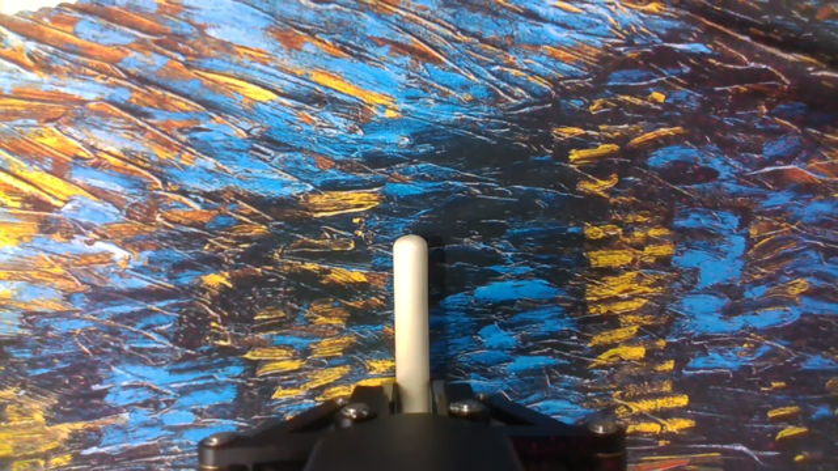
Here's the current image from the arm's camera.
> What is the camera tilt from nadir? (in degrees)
7 degrees
